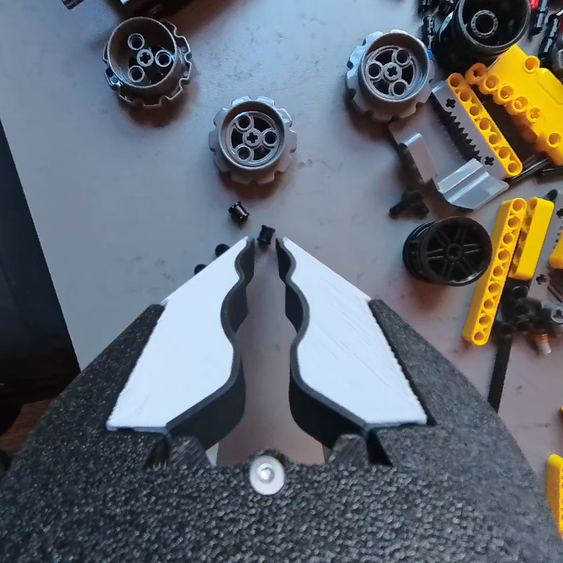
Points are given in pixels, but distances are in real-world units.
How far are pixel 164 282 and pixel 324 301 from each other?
0.299ft

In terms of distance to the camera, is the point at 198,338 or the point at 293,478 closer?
the point at 293,478

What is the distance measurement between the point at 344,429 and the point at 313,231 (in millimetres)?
104

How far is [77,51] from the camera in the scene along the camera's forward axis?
0.144 meters

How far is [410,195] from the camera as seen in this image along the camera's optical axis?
5.85 inches

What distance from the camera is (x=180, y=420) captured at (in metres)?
0.063

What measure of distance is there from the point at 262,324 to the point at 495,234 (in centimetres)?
12.1

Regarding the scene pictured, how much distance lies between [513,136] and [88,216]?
20.9 centimetres

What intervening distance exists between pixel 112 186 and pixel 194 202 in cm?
4.0

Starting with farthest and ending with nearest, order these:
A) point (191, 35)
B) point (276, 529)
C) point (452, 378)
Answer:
point (191, 35), point (452, 378), point (276, 529)

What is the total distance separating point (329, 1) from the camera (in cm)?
14.8

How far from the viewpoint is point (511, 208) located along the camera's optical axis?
0.151 metres

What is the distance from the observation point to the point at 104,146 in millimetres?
148

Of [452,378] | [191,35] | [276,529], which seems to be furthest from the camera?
[191,35]

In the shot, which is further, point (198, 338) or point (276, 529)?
point (198, 338)

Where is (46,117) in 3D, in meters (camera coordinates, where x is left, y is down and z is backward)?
(0.114, -0.079, -0.145)

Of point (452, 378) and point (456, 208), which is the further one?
point (456, 208)

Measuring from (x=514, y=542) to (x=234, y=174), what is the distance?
0.140 m

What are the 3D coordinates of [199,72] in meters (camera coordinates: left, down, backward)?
(0.040, -0.101, -0.148)

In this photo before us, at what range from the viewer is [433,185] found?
14.9 centimetres

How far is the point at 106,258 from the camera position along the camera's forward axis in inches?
5.96

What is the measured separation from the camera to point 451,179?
148mm

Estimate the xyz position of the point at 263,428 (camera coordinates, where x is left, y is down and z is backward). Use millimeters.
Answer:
(10, 74, -161)
